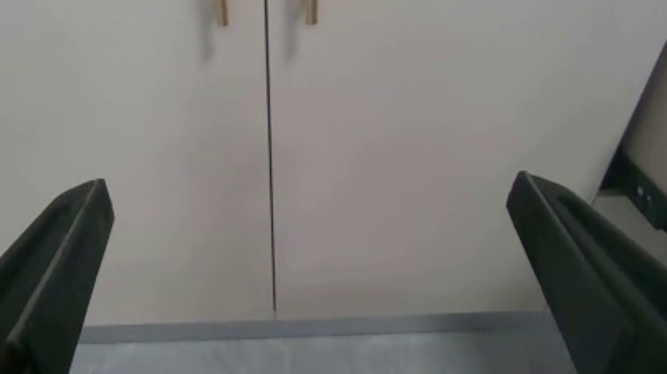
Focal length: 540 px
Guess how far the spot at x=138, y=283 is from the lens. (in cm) The camera is 72 cm from the spot at x=138, y=283.
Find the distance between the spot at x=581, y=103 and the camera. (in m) Close to 0.62 m.
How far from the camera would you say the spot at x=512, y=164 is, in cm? Approximately 66 cm.
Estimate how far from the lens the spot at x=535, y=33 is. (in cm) Depth: 56 cm.
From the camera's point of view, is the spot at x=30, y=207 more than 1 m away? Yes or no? No.
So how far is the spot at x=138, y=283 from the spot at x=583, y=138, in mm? That's roughly 590 mm.
